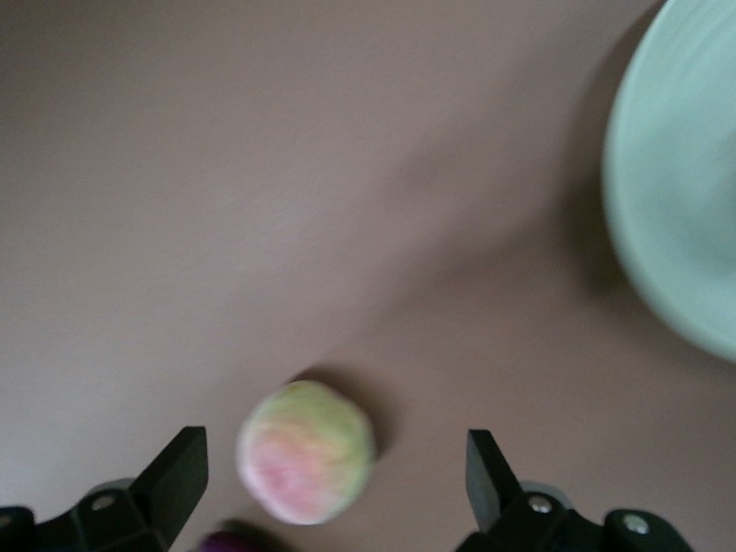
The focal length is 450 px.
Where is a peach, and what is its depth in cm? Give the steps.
Pixel: (306, 451)
Endpoints: (258, 405), (354, 501)
Apparent size = √((354 − 258)² + (501 − 405)²) = 136 px
Physical size ≈ 7.8 cm
Depth = focal length × physical size / apparent size = 450 × 7.8 / 136 = 25.8 cm
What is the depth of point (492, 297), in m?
0.27
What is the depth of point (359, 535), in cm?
32.1
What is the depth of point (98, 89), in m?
0.27
